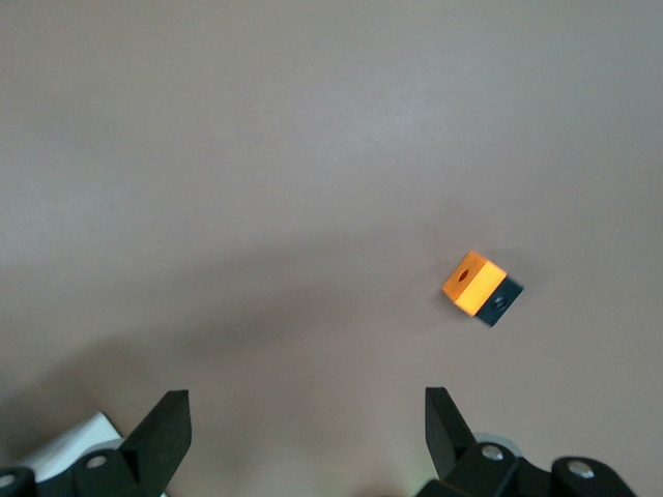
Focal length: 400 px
> Distance of point (280, 305) from the lens?
A) 1234 mm
B) 626 mm
C) 318 mm
B
> Estimate how far from the lens point (47, 126) is.
A) 131 mm
B) 579 mm
C) 275 mm
D) 1217 mm
B
> How long would a straight line from point (280, 305) to point (202, 397) be?
A) 207 mm
B) 115 mm
A
> How far away does point (202, 397) sit from the point where this was shot?
A) 1037 mm
B) 657 mm
C) 2579 mm
D) 1635 mm
B
> i need the depth for point (181, 273)
A) 618 mm
B) 340 mm
A
> how far away is point (536, 370) from the camera in this shot
A) 643 mm
B) 1345 mm
A
> Please tell me the depth of point (526, 186) as seen from the camera.
A) 325 mm
B) 586 mm
B
> what depth is point (526, 196) at
A) 282 mm
B) 588 mm
B
